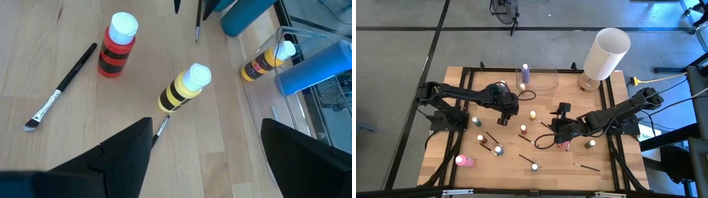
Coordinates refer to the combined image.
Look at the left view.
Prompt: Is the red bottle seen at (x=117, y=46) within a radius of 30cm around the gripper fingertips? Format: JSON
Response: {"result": true}

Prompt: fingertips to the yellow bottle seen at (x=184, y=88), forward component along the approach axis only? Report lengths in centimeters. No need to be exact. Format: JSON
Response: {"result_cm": 14}

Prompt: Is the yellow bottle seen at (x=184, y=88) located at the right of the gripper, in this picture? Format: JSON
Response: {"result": false}

